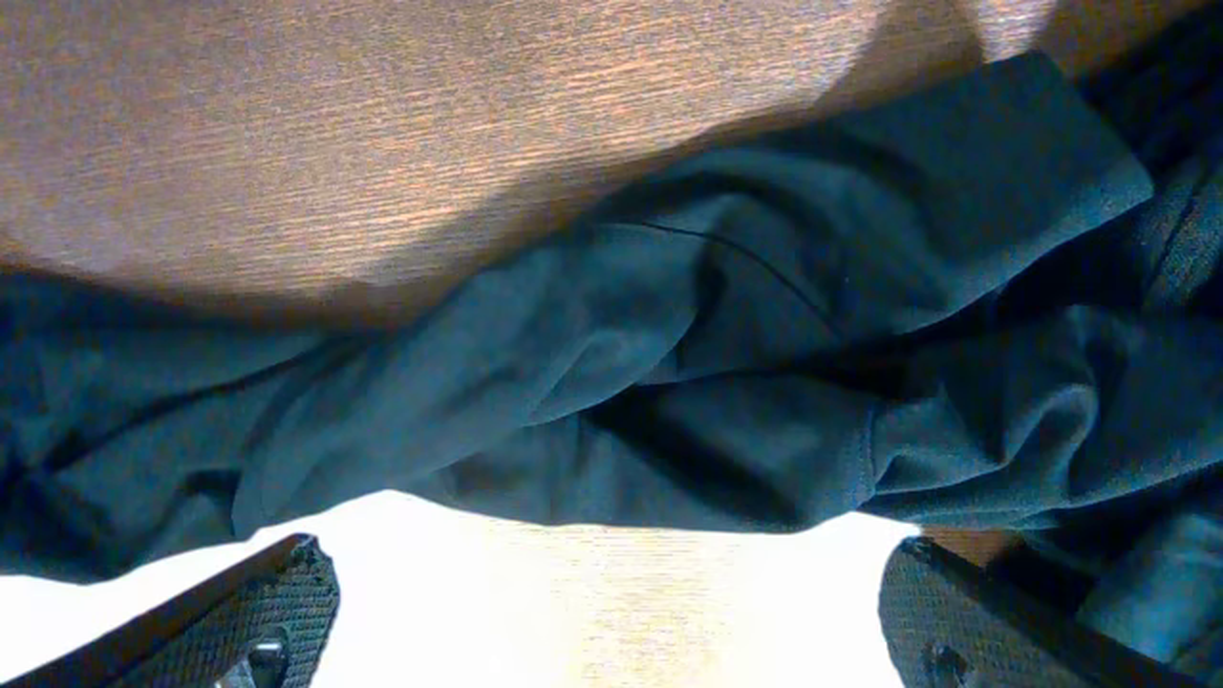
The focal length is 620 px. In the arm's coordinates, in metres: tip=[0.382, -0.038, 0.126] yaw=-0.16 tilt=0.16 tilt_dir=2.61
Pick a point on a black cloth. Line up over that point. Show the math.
Black cloth: pixel (736, 364)
Spot straight below the gripper: (658, 336)
Offset right in the image ≈ 0.024 m
Offset up in the image ≈ -0.008 m
Image right, in the arm's axes = (cos(yaw), sin(yaw)) = (cos(-0.16), sin(-0.16)) = (0.987, -0.159)
Image up, in the arm's axes = (-sin(yaw), cos(yaw)) = (0.159, 0.987)
Move = offset right × image right + offset up × image up = 0.024 × (0.987, -0.159) + (-0.008) × (0.159, 0.987) = (0.022, -0.012) m
Goal = tip + move = (0.382, -0.038) + (0.022, -0.012) = (0.404, -0.050) m
Length of the move = √(0.022² + (-0.012)²) = 0.025 m
Lined up to begin with (within 0.02 m)? 0.025 ≥ 0.02, so no
